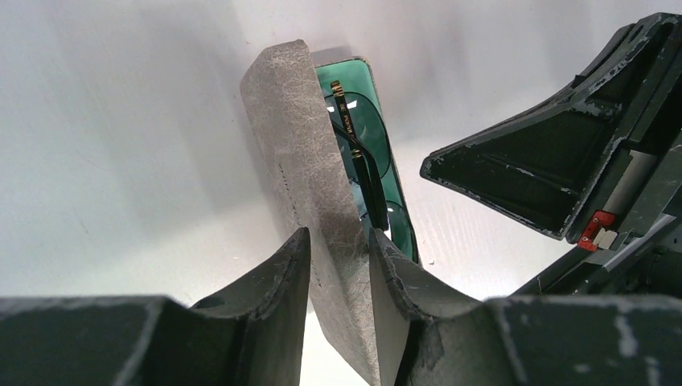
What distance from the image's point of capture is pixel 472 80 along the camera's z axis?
0.903 ft

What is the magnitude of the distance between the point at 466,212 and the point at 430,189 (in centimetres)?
4.2

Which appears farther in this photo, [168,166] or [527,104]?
[527,104]

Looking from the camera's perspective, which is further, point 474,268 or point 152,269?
point 474,268

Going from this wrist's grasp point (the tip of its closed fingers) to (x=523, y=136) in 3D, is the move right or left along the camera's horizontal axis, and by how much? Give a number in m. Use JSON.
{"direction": "right", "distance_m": 0.092}

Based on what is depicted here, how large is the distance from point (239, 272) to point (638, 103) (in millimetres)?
214

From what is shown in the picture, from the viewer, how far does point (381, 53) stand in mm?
240

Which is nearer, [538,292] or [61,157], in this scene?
[61,157]

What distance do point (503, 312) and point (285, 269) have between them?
71 millimetres

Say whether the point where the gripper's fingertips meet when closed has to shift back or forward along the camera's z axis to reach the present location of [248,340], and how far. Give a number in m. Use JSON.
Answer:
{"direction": "back", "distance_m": 0.098}

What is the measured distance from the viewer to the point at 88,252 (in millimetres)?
178

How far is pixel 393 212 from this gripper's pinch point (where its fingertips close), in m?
0.080

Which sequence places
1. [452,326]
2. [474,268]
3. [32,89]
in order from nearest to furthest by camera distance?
[452,326] < [32,89] < [474,268]

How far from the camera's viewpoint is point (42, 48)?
6.49 inches

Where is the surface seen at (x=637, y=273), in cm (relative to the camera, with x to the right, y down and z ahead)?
(31.9, 8.4, 37.3)

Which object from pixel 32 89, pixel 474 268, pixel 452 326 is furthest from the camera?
pixel 474 268

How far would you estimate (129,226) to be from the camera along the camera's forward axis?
7.26 inches

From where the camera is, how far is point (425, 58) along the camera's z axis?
255 mm

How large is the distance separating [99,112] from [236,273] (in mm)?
112

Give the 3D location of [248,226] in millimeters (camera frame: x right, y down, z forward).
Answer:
(-58, 18, 210)

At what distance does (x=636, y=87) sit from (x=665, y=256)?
33.3 cm

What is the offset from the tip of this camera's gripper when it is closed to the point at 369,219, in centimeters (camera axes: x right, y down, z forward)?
(1.7, -0.4, 5.8)

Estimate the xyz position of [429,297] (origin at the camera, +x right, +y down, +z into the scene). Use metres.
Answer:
(0.019, 0.022, 0.075)

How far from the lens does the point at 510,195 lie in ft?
0.600

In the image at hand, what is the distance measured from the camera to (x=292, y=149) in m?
0.140

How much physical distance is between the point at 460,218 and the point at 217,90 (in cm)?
20.1

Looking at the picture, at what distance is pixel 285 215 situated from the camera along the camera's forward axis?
20.3 cm
